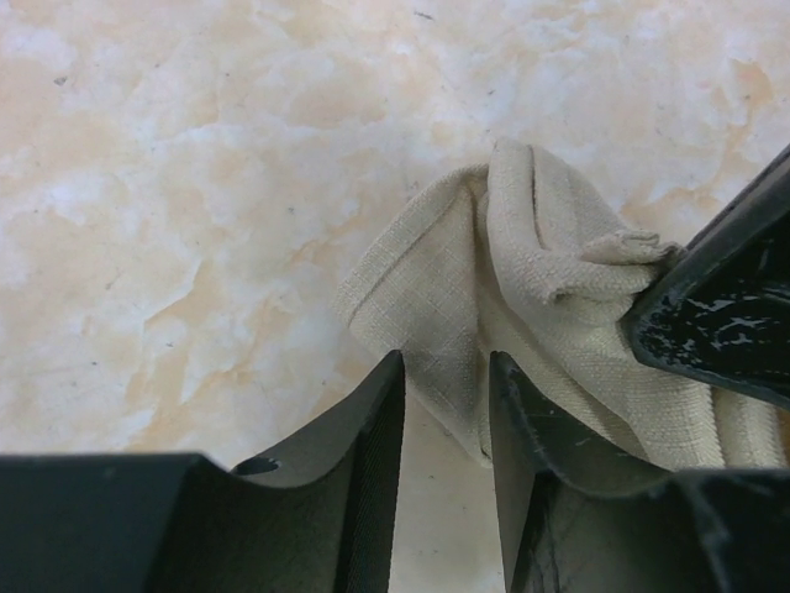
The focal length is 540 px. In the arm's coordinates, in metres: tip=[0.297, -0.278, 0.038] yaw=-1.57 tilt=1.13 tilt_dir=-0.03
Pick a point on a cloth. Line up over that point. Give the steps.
Cloth: pixel (509, 268)
Spot straight below the gripper: (446, 367)
Gap right in the picture ~ 0.012 m
Gap up in the picture ~ 0.019 m
Picture right, in the arm's axes = (cos(yaw), sin(yaw)) = (cos(-1.57), sin(-1.57)) = (0.001, -1.000)
Picture up, in the arm's axes = (-sin(yaw), cos(yaw)) = (1.000, 0.001)
Move = gap right * picture right + gap up * picture up = 0.012 * (0.001, -1.000) + 0.019 * (1.000, 0.001) = (0.019, -0.012) m
New position = tip + move = (0.297, -0.278) + (0.019, -0.012) = (0.316, -0.290) m
Length of the move = sqrt(0.019**2 + (-0.012)**2) = 0.022 m
Lined up to begin with (within 0.02 m)? 0.022 >= 0.02, so no
